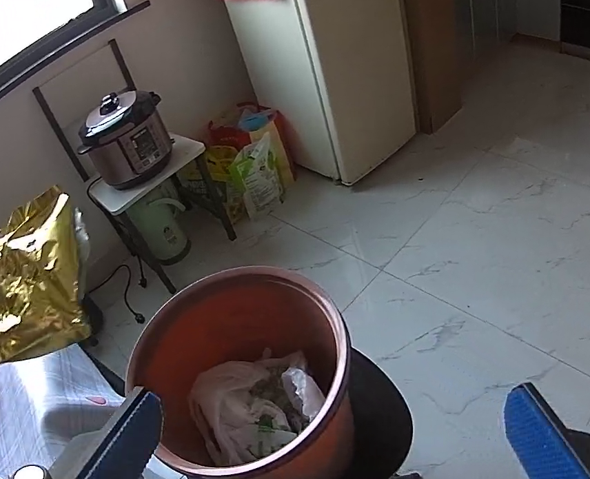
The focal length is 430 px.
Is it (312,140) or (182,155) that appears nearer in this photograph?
(182,155)

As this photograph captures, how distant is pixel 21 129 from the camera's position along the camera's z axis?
4.155 feet

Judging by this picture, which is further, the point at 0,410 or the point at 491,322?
the point at 491,322

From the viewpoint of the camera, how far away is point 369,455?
56.1cm

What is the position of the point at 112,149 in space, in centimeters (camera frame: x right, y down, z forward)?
(-56.4, -28.3, 120.8)

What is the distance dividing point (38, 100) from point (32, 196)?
36.1 cm

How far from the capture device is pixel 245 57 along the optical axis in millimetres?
1621

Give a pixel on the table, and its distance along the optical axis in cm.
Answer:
(56, 394), 38.9 cm

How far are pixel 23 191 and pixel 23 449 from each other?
4.274ft

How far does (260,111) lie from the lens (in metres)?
1.74

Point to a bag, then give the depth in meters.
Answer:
(256, 404), 0.517 meters

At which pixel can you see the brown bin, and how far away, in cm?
(256, 353), 57.5 cm

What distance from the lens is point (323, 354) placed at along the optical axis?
1.716 feet

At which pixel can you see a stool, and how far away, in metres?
[378,445], 0.569 metres

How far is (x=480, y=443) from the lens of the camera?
34.79 inches

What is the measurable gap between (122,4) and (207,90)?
0.55 meters

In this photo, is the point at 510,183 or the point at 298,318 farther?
the point at 510,183

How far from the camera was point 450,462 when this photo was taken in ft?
2.87

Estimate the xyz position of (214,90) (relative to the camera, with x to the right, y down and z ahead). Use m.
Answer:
(-0.360, -0.652, 1.761)

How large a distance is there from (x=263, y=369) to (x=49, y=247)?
15.05 inches

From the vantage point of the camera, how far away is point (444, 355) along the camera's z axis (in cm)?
108.8
